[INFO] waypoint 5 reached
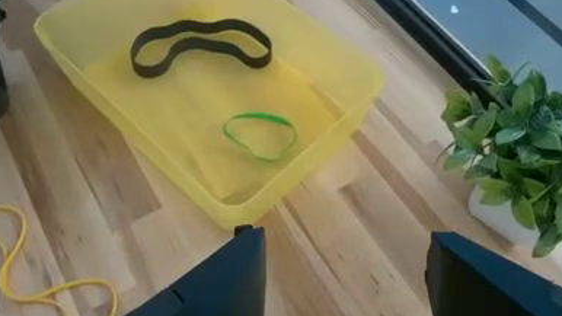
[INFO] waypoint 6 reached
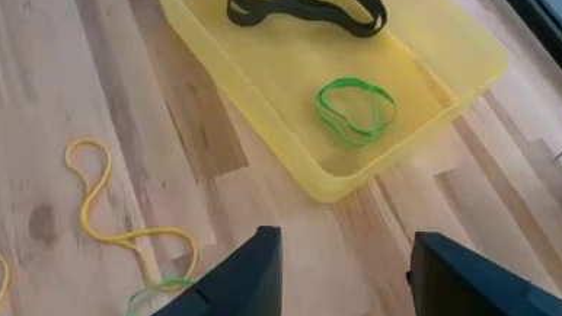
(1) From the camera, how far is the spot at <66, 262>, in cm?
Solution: 32.7 cm
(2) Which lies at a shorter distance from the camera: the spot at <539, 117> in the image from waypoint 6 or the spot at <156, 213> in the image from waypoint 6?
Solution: The spot at <156, 213> in the image from waypoint 6
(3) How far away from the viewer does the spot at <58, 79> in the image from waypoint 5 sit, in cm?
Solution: 45.7 cm
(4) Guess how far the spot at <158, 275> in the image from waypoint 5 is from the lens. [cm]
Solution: 36.3 cm
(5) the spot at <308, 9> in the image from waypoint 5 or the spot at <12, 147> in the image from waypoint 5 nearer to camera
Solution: The spot at <12, 147> in the image from waypoint 5
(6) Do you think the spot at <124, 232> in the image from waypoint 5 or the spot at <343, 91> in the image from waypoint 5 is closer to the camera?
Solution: The spot at <124, 232> in the image from waypoint 5
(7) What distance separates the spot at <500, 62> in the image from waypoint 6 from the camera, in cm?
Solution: 36.5 cm
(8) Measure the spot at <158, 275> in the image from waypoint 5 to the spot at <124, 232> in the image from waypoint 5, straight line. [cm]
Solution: 4.6 cm
